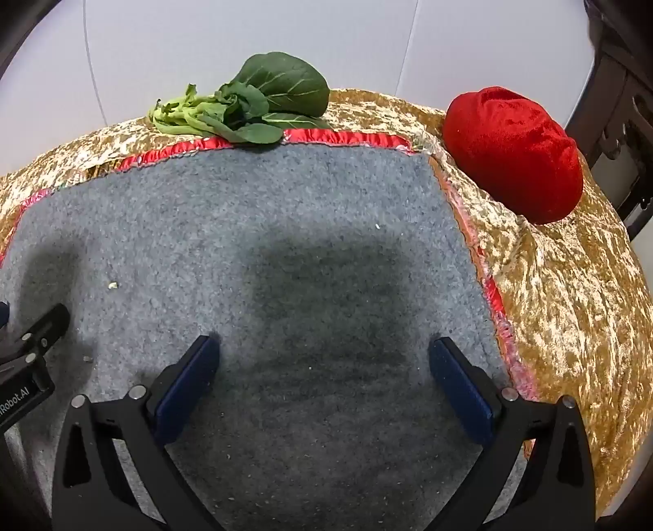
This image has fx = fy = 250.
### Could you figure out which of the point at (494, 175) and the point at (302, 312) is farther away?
The more distant is the point at (494, 175).

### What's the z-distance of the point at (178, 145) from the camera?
Depth: 143 millimeters.

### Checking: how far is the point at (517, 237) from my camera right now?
I'd say 150 millimeters.

